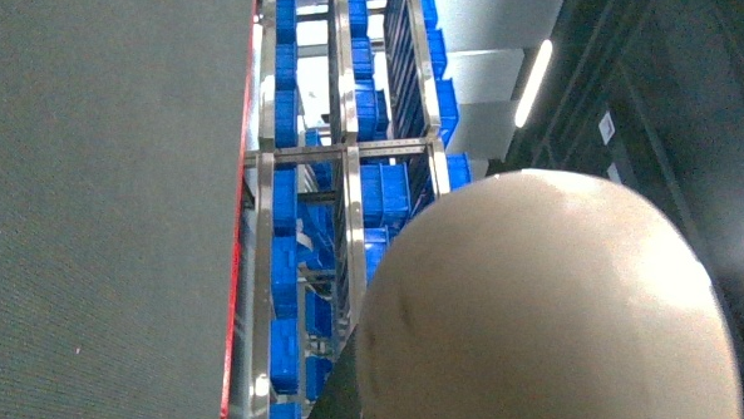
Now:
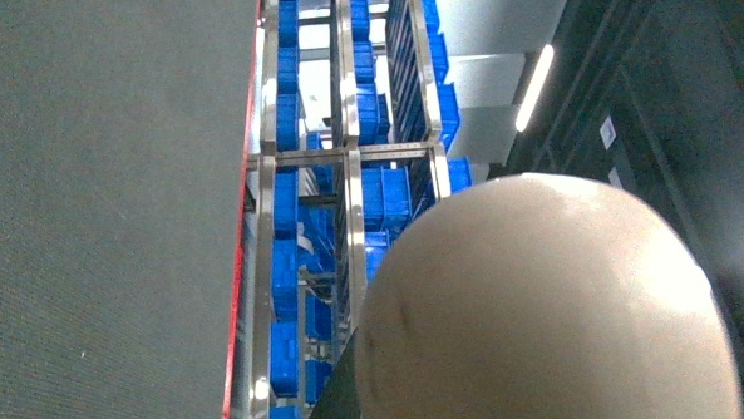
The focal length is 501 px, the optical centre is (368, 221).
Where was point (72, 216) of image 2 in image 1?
[65, 212]
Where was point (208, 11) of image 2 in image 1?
[204, 7]
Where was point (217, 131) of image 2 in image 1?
[213, 127]
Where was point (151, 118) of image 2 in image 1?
[145, 114]
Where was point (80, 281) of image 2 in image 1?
[75, 278]
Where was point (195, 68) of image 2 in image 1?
[190, 64]
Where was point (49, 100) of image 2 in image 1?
[41, 96]
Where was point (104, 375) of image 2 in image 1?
[100, 372]
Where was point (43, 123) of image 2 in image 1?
[35, 119]
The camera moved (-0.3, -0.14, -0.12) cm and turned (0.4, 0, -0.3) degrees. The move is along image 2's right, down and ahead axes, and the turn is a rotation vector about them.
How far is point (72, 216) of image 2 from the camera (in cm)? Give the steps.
Same point in image 1: (65, 212)
Lens distortion: small
Corrected for the turn = (65, 212) rotated by (-0.4, 0, 0.3) degrees = (65, 214)
Parallax in x = 65 − 72 = -7 px, too small to triangulate
Depth ≈ 31.2 cm
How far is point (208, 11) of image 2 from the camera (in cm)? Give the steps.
Same point in image 1: (204, 7)
Lens distortion: small
Corrected for the turn = (204, 7) rotated by (-0.4, 0, 0.3) degrees = (206, 10)
Parallax in x = 206 − 208 = -2 px, too small to triangulate
Depth ≈ 64.9 cm
